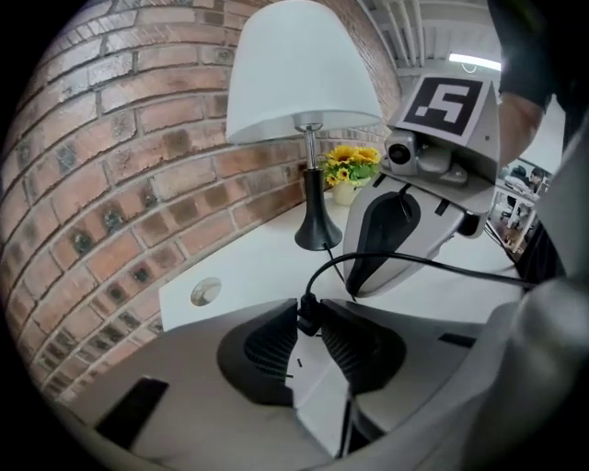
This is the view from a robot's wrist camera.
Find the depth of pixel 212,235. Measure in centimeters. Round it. 26
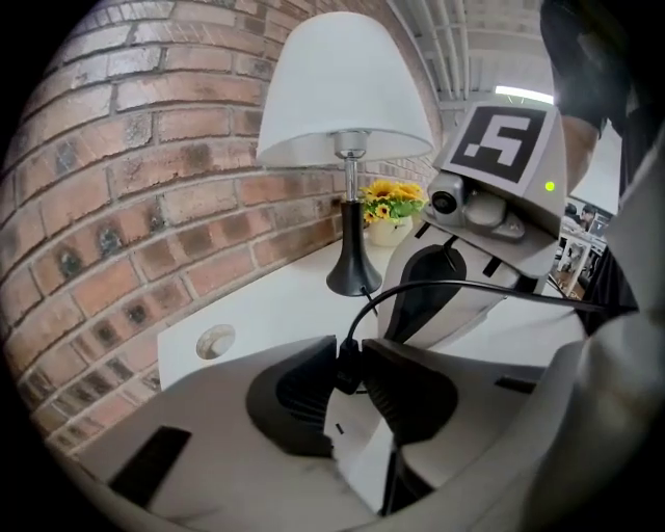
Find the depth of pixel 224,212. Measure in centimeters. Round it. 21
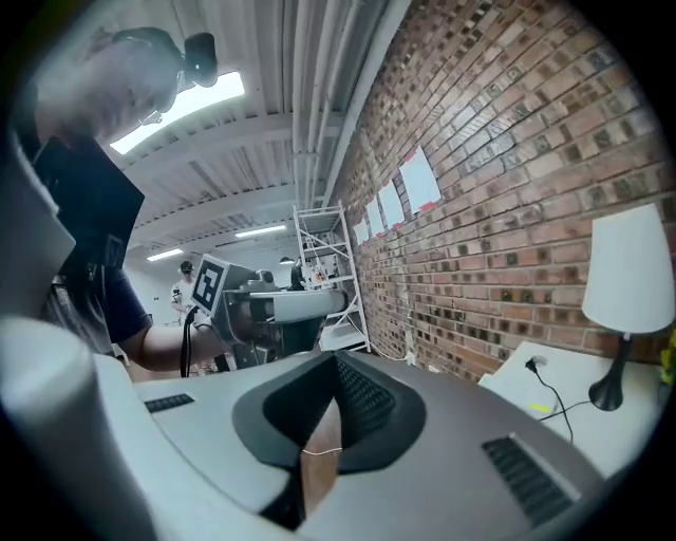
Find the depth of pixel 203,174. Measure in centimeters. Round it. 181
